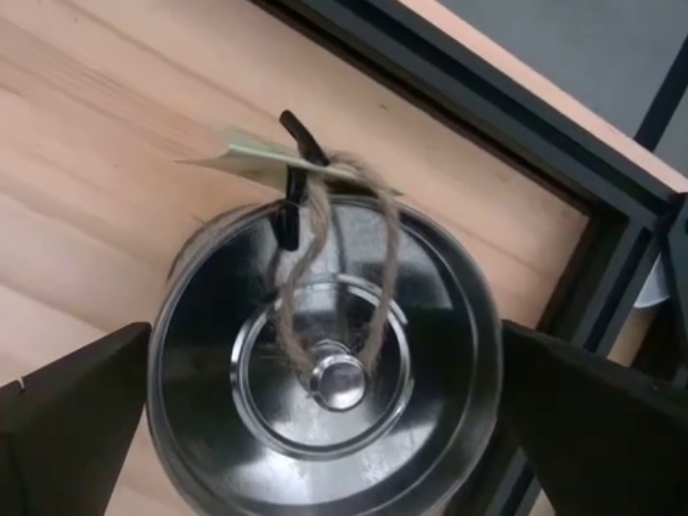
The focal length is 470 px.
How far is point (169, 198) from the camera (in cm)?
17.4
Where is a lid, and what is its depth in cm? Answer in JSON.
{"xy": [344, 439], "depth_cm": 9.9}
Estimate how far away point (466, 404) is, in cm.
10.2
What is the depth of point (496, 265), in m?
0.200
